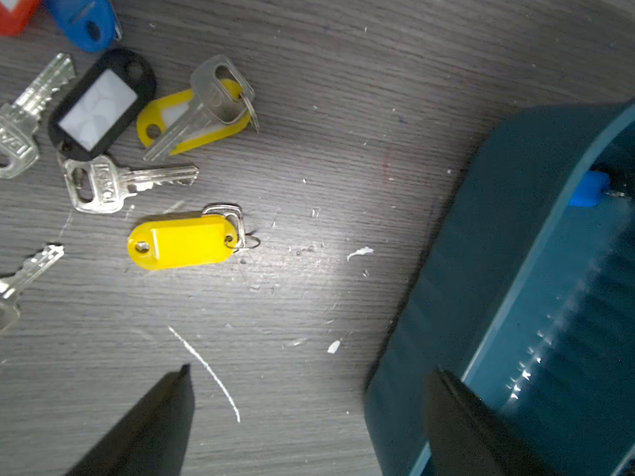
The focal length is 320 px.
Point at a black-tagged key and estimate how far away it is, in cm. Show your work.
Location: (103, 104)
Edges: (60, 152), (144, 59)
Apparent span = sqrt((144 - 60)^2 + (152 - 59)^2) = 125 px
Actual span: about 4.8 cm
Depth = focal length * actual span / apparent span = 320 * 4.8 / 125 = 12.3 cm
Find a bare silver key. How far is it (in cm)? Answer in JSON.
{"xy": [113, 182], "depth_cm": 13.9}
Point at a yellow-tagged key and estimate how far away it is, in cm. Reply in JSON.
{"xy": [164, 110], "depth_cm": 13.5}
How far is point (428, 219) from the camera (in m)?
0.187
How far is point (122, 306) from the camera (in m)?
0.159
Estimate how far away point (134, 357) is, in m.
0.169
